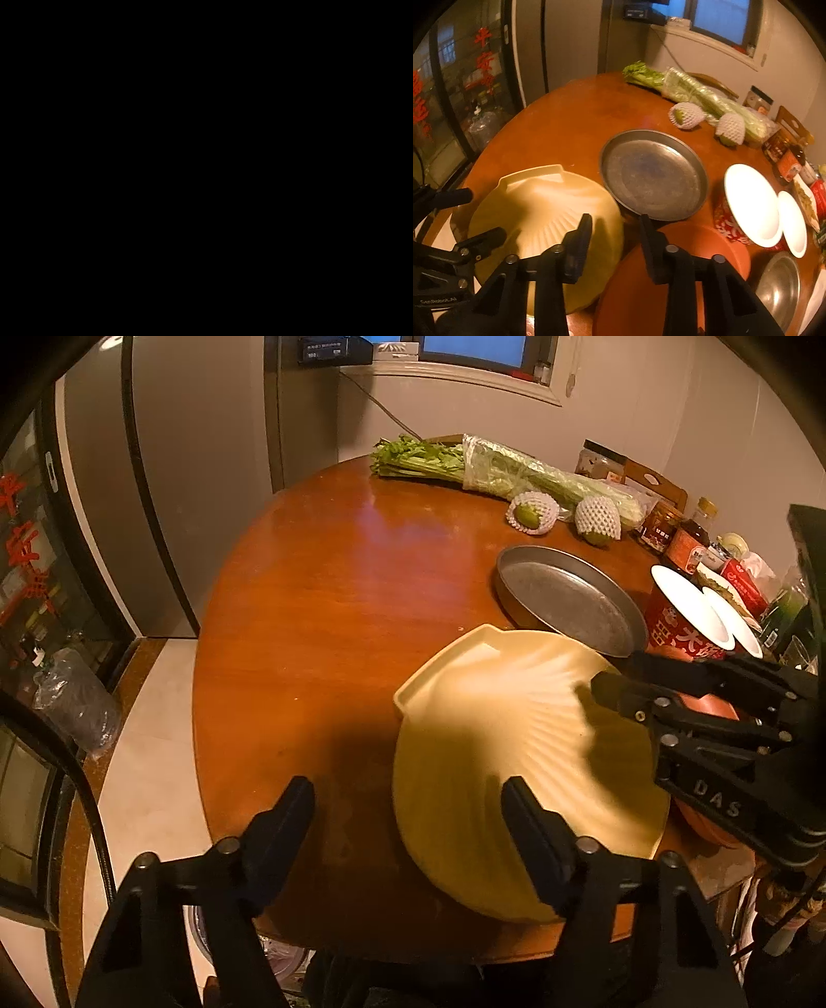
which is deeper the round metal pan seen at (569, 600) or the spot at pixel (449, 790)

the round metal pan seen at (569, 600)

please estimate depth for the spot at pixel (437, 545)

0.267 m

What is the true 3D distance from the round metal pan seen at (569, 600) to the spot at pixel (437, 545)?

0.127 m

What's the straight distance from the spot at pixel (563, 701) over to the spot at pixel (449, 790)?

0.087 m

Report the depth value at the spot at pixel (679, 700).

0.098 m

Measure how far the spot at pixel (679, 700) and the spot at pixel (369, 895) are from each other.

0.152 m

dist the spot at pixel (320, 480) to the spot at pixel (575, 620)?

0.396 m

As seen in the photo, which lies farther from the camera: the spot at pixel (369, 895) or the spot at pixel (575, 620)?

the spot at pixel (575, 620)

